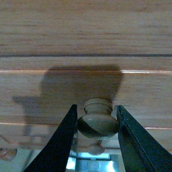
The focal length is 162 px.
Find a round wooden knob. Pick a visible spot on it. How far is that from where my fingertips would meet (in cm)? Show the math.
Where the fingertips would meet: at (96, 111), depth ≈ 10.2 cm
Round wooden knob: at (97, 125), depth ≈ 8.6 cm
Ahead = object depth - fingertip depth = 8.6 - 10.2 = -1.6 cm
Right of the fingertips ≈ -0.1 cm
Down from the fingertips ≈ 0.4 cm
Total distance = √(ahead² + right² + down²) = √((-1.6)² + (-0.1)² + 0.4²) = 1.7 cm
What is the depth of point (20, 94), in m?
0.10
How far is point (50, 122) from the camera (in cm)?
13.7
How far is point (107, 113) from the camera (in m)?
0.09
